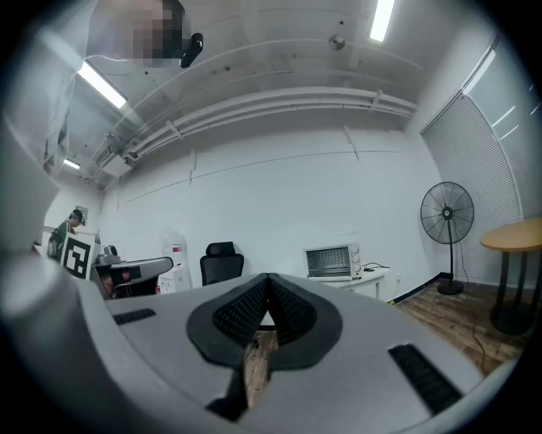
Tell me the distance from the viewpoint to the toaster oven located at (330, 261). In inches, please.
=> 41.5
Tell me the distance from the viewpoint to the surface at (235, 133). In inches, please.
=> 73.9
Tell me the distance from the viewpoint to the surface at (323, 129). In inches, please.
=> 66.2
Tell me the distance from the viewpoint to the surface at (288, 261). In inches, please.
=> 54.2
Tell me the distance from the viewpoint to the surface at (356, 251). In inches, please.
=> 29.2
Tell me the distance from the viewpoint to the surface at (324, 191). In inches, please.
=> 58.3
